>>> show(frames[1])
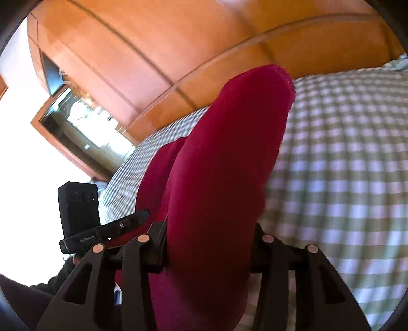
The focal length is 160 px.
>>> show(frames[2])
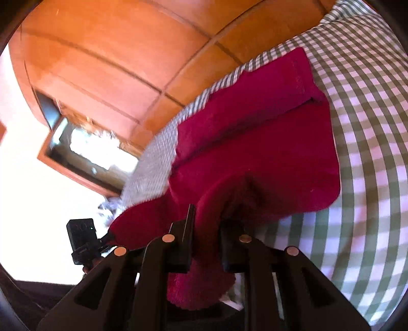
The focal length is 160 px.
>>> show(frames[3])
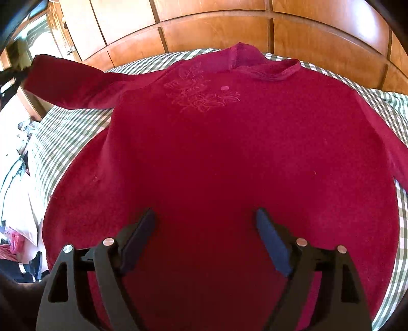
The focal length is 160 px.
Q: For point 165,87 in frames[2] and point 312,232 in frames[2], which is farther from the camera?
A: Point 165,87 in frames[2] is further away.
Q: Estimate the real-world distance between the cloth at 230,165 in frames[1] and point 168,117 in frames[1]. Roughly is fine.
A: They're about 0.74 m apart.
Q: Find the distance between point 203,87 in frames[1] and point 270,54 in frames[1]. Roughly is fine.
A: The distance is about 0.28 m.
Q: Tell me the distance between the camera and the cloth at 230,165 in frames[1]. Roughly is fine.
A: It's roughly 0.10 m from the lens.
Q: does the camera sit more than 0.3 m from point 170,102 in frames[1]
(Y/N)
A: Y
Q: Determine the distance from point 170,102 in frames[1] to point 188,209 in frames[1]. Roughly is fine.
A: It comes to 0.67 m.
